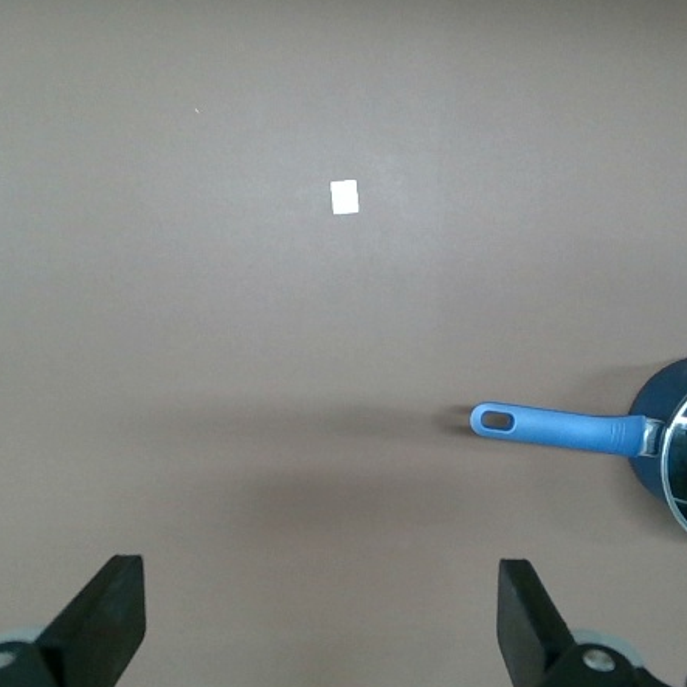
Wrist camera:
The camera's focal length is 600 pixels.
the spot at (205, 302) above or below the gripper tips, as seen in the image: above
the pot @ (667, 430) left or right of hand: right
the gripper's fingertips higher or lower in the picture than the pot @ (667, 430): lower
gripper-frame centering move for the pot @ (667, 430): 0.275 m right, 0.044 m down
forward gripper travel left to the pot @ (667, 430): 0.351 m
